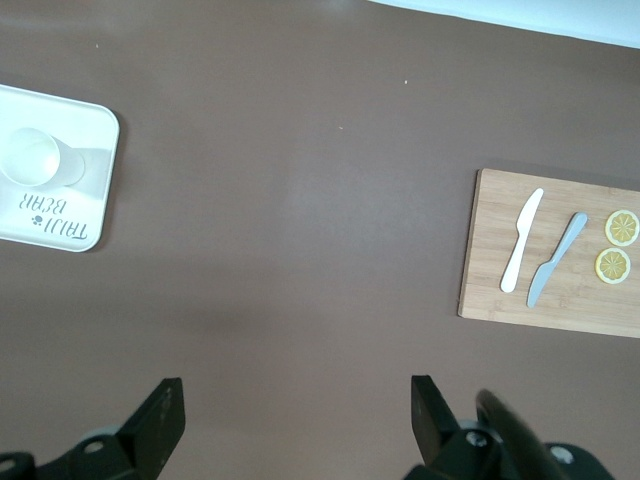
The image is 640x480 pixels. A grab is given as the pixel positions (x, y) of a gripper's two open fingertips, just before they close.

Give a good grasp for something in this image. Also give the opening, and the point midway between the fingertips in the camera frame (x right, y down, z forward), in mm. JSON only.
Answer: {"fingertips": [[52, 196], [73, 135]], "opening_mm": 86, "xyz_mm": [-352, -102, 520]}

